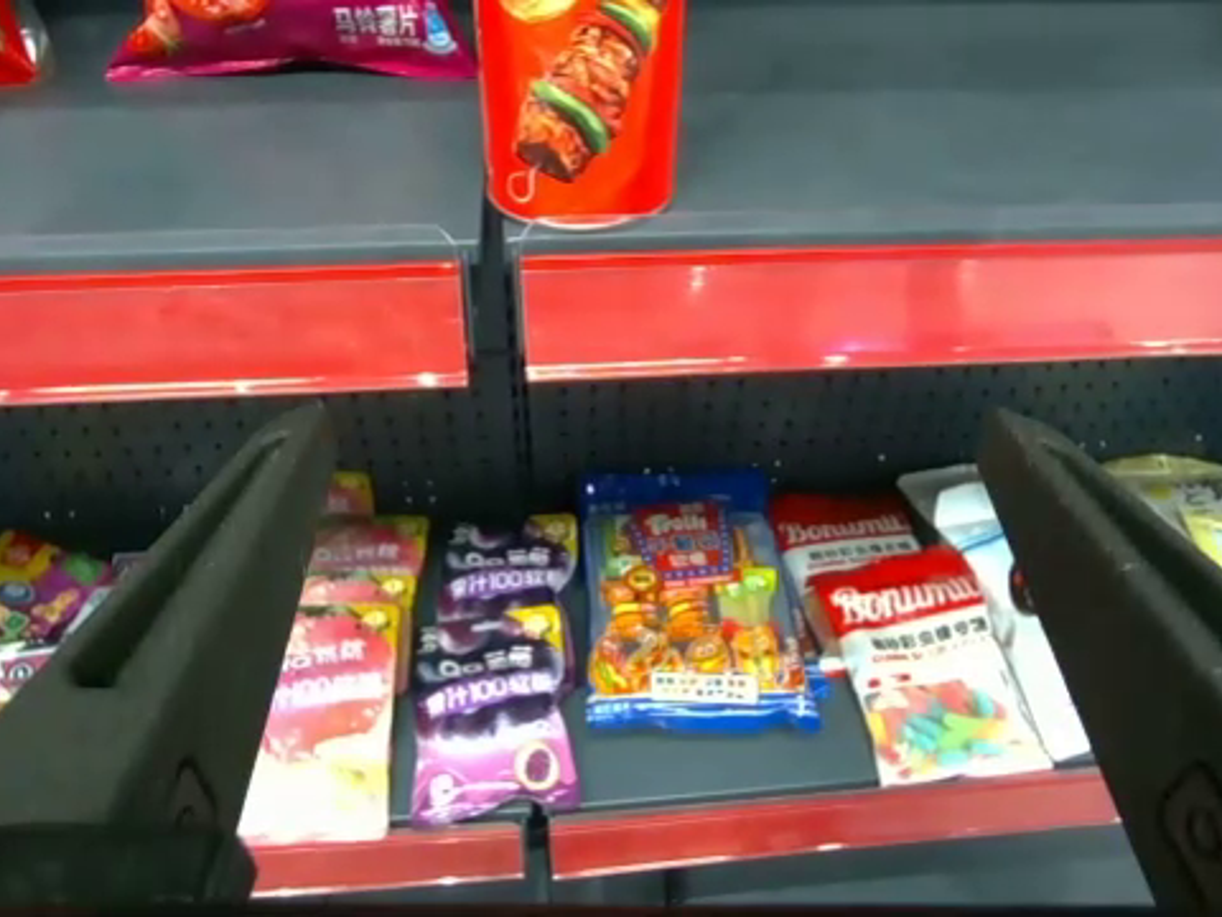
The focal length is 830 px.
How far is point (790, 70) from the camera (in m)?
0.403
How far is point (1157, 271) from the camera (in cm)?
27.6
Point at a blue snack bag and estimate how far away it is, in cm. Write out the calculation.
Location: (693, 648)
Endpoints: (591, 605), (790, 600)
Size in pixels = sqrt((790 - 591)^2 + (605 - 600)^2) = 199 px
Real size ≈ 15.2 cm
Depth = focal length * real size / size in pixels = 830 * 15.2 / 199 = 63.4 cm
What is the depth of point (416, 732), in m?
0.573
